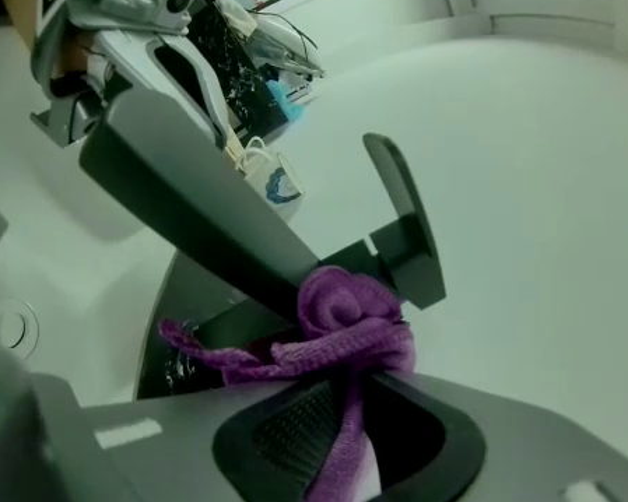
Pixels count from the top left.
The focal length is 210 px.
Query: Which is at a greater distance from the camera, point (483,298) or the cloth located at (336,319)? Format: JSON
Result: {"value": "point (483,298)"}
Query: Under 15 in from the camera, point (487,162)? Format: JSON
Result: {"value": true}
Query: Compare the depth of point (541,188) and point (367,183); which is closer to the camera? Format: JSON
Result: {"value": "point (541,188)"}
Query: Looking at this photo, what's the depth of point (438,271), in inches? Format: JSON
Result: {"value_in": 3.7}
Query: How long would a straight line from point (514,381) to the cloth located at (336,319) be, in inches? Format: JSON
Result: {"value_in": 4.7}
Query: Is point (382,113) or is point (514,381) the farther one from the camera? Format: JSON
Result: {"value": "point (382,113)"}
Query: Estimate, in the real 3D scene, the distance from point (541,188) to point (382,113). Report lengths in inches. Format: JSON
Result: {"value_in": 16.1}
